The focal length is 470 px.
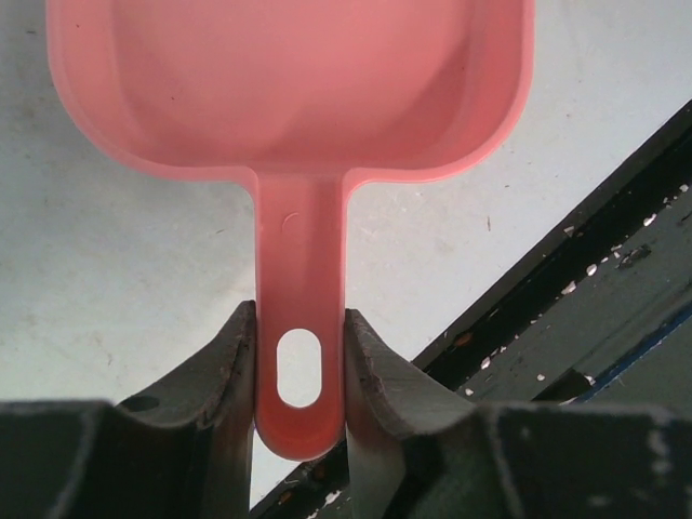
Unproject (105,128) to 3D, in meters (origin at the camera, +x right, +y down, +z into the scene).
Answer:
(-0.070, -0.038, 0.130)

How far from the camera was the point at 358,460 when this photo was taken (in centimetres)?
9.1

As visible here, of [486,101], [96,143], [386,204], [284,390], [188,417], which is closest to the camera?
[188,417]

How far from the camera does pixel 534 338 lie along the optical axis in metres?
0.237

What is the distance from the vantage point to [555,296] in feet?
0.759

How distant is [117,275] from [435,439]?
0.178 metres

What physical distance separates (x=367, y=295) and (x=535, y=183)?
0.088 meters

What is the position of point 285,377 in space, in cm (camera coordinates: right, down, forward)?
(-2.9, 5.7, 22.0)

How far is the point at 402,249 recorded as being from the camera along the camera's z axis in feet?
0.682

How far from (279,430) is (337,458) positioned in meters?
0.133

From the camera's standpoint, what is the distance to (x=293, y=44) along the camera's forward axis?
0.162m

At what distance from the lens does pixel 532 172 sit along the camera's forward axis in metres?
0.207

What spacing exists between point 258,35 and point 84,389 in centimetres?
17.1

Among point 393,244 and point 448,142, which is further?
point 393,244

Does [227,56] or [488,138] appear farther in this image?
[227,56]

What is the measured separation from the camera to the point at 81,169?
17.0cm

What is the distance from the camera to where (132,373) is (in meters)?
0.205

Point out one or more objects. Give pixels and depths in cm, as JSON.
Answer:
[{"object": "pink dustpan", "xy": [289, 88], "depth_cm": 16.3}]
